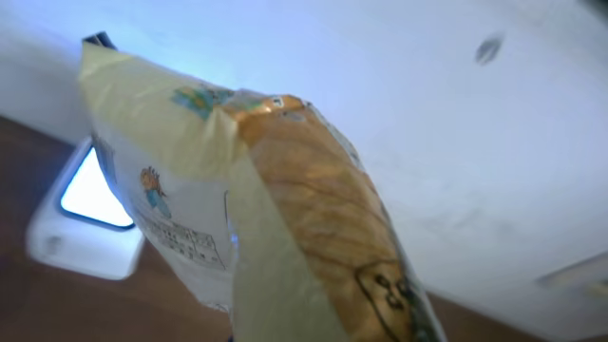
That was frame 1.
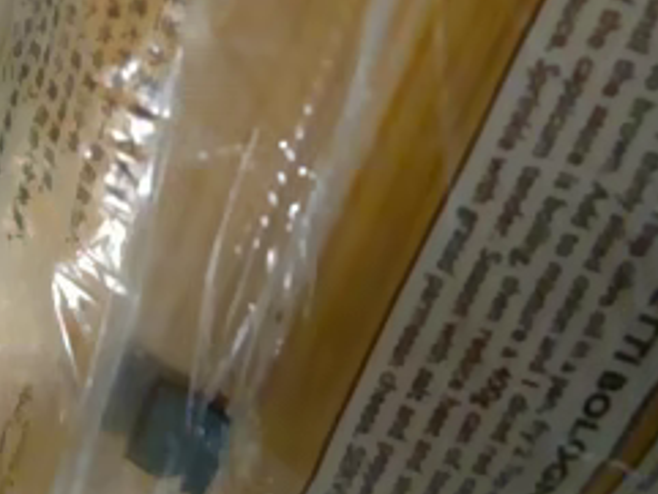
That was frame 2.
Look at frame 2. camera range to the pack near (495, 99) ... 6 centimetres.
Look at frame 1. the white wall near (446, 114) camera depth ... 29 centimetres.
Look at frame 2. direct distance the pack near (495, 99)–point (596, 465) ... 3 centimetres.
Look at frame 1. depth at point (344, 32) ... 26 centimetres.
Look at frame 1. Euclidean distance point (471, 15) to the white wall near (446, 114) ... 9 centimetres.
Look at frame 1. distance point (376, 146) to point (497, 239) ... 23 centimetres.
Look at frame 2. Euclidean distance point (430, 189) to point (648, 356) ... 2 centimetres.
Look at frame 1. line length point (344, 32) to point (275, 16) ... 6 centimetres.
